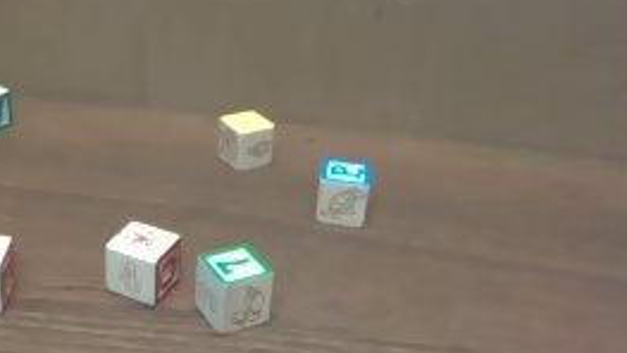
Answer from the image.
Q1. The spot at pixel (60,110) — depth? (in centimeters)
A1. 61.3

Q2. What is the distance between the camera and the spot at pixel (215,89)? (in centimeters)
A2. 63.5

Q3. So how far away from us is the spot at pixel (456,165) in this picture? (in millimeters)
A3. 599

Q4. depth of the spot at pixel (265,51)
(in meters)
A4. 0.619

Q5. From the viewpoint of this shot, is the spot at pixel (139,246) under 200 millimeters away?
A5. no

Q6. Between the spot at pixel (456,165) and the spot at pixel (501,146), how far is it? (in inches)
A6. 2.3

